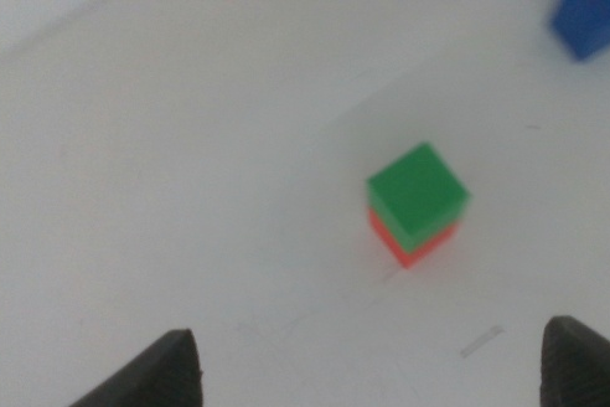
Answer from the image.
Prompt: You're trying to reach the blue cube located at <590, 22>. Move left or right?
A. right B. left
Response: A. right

Prompt: The blue cube located at <590, 22>: how far in front of the fingers, along the direction the hand points?
A. 233 mm B. 139 mm C. 390 mm
Response: C. 390 mm

Prompt: Up or down, and how much, to bring the fingers in line with the blue cube located at <590, 22> in the wrist camera picture?
A. down 61 mm B. up 61 mm
Response: B. up 61 mm

